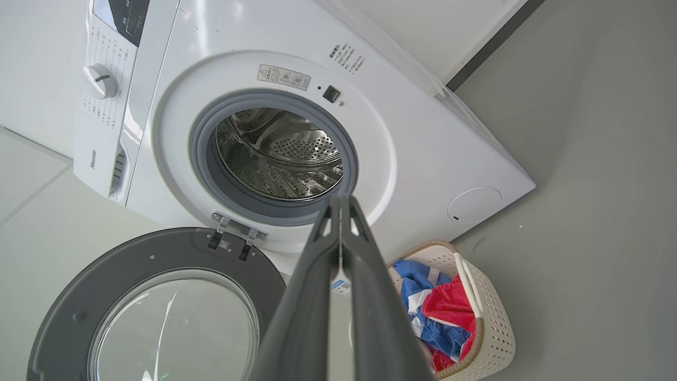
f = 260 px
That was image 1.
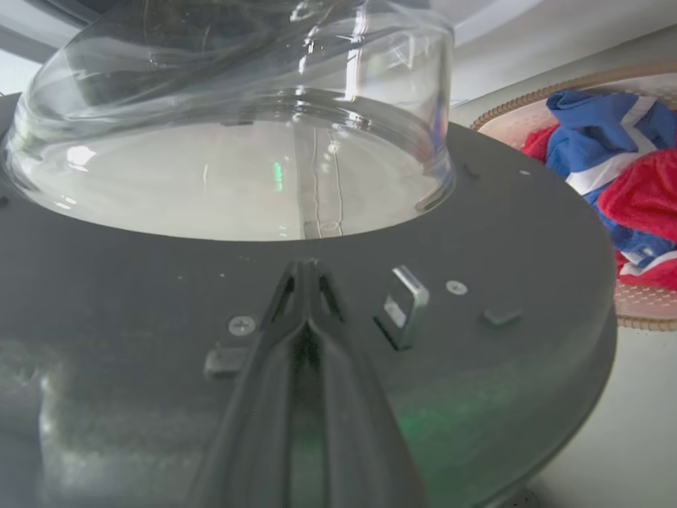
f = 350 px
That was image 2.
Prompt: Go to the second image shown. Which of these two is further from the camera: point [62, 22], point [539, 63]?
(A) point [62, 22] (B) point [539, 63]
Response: (B) point [539, 63]

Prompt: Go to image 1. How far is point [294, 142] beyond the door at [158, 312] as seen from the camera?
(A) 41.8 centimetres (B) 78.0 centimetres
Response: (A) 41.8 centimetres

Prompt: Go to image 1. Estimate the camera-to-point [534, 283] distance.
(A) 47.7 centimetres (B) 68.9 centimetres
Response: (A) 47.7 centimetres

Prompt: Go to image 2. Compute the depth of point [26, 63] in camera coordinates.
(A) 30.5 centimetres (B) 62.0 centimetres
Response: (A) 30.5 centimetres

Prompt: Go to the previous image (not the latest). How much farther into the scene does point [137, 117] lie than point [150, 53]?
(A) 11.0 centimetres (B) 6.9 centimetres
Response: (B) 6.9 centimetres

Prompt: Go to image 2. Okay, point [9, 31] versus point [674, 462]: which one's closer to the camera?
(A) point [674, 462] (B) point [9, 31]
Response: (B) point [9, 31]

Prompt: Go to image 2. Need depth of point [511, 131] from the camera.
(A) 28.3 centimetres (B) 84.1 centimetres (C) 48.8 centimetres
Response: (C) 48.8 centimetres

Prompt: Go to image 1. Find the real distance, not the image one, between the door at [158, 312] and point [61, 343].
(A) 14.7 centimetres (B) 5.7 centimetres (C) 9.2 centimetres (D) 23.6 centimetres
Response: (A) 14.7 centimetres

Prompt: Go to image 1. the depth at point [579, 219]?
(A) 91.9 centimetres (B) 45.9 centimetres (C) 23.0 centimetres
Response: (B) 45.9 centimetres

